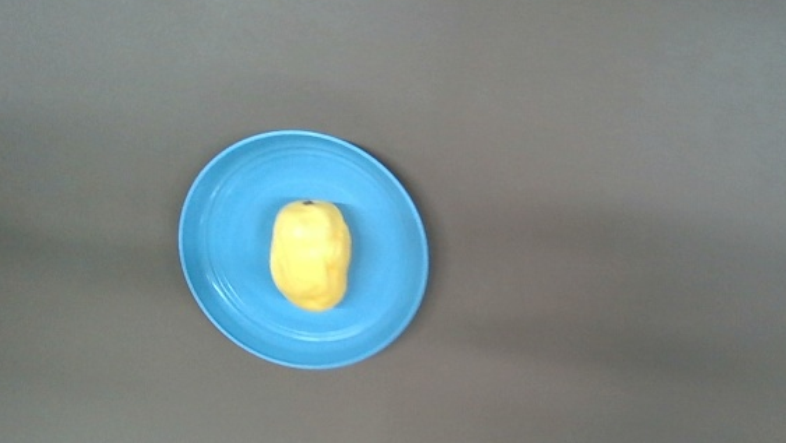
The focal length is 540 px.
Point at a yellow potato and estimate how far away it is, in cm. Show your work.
Pixel: (312, 235)
Endpoints: (304, 308), (315, 201)
Apparent size = sqrt((315 - 304)**2 + (308 - 201)**2) = 108 px
Actual size ~ 8.4 cm
Depth = focal length * actual size / apparent size = 540 * 8.4 / 108 = 42.0 cm
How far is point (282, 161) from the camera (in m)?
0.418
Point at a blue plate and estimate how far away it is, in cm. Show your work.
Pixel: (271, 169)
Endpoints: (180, 250), (427, 250)
Apparent size = 427 - 180 = 247 px
Actual size ~ 19.8 cm
Depth = focal length * actual size / apparent size = 540 * 19.8 / 247 = 43.3 cm
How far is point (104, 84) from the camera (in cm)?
40.5
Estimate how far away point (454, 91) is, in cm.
40.8
